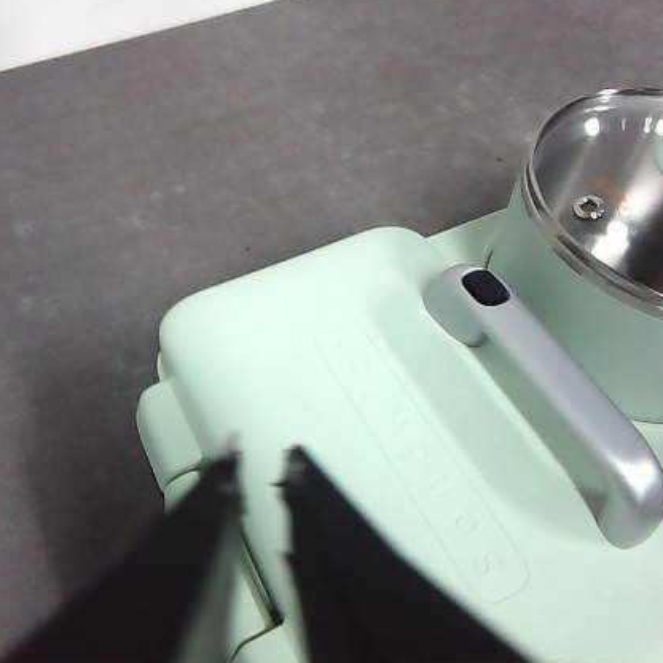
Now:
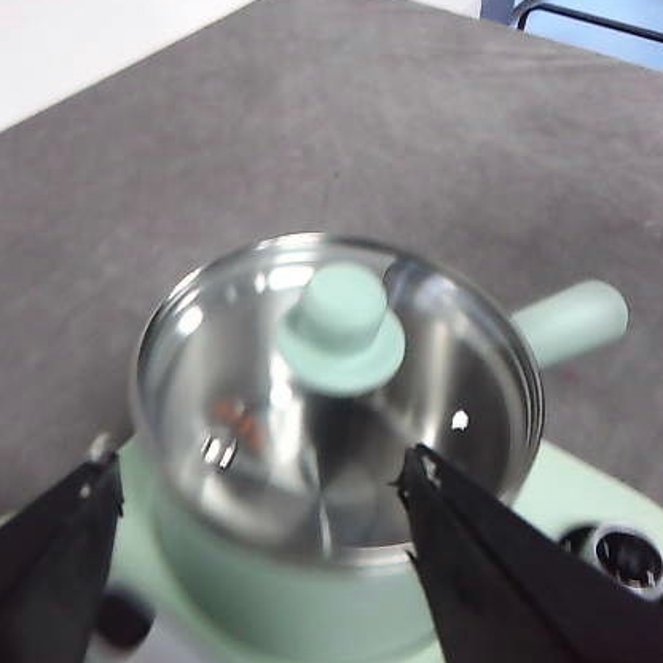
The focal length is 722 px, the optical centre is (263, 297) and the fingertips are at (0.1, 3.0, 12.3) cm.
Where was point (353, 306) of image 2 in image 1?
out of view
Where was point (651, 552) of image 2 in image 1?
out of view
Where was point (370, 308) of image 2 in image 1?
out of view
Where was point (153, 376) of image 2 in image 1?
[549, 149]
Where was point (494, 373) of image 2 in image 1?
out of view
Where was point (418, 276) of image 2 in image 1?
out of view
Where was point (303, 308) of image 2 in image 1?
out of view
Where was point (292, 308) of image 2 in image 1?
out of view
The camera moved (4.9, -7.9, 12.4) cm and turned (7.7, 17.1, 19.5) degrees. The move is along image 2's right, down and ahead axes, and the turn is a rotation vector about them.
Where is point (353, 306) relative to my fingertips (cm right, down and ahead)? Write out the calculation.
Match in image 1: out of view, so can't triangulate
Depth by eye ≈ 25.7 cm
Right of the camera = (x − centre x) × depth ÷ focal length = (353 − 263) × 25.7 ÷ 722 = 3.2 cm
Down from the camera = (y − centre y) × depth ÷ focal length = (306 − 297) × 25.7 ÷ 722 = 0.3 cm
From the fingertips = (right, down, depth) − fingertips = (3.2, 0.3, 25.7) − (0.1, 3.0, 12.3) = (3.1, -2.7, 13.4) cm
Would closing now pinch that exact spot? no
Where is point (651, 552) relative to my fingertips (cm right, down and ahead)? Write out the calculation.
Match in image 1: out of view, so can't triangulate
Depth by eye ≈ 31.2 cm
Right of the camera ≈ 16.6 cm
Down from the camera ≈ 10.9 cm
From the fingertips = (right, down, depth) − fingertips = (16.6, 10.9, 31.2) − (0.1, 3.0, 12.3) = (16.5, 7.9, 18.9) cm
Would closing now pinch that exact spot? no
